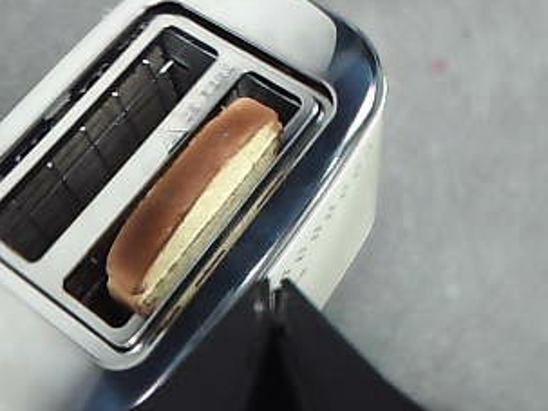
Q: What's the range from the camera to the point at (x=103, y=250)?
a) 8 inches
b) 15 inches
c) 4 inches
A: b) 15 inches
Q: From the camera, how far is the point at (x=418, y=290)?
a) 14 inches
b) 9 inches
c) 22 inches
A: c) 22 inches
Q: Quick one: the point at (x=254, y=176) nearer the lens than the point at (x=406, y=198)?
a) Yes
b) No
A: a) Yes
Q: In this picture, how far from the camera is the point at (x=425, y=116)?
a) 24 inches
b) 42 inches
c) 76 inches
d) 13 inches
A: a) 24 inches
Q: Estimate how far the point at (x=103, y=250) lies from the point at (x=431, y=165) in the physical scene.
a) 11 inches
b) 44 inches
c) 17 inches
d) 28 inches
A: a) 11 inches
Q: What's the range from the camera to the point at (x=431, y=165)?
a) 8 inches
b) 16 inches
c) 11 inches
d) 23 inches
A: d) 23 inches
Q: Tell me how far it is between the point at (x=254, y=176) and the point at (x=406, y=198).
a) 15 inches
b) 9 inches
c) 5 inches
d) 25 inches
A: b) 9 inches
